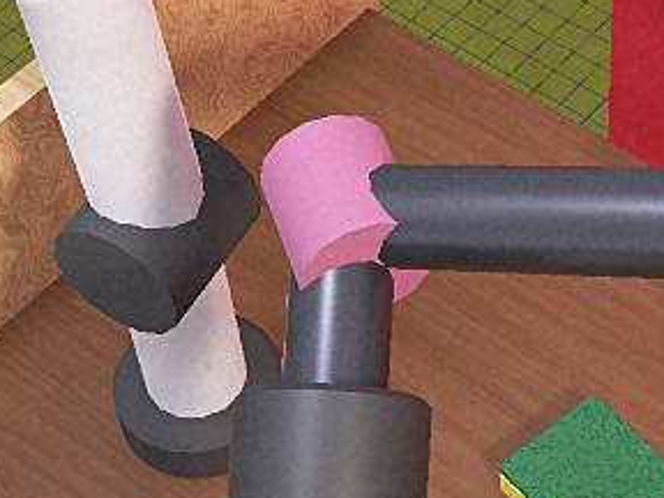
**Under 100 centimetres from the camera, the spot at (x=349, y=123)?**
Yes

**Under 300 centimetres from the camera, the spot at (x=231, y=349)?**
Yes

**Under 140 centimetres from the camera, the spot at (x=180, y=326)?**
Yes

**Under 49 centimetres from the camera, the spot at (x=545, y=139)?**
No

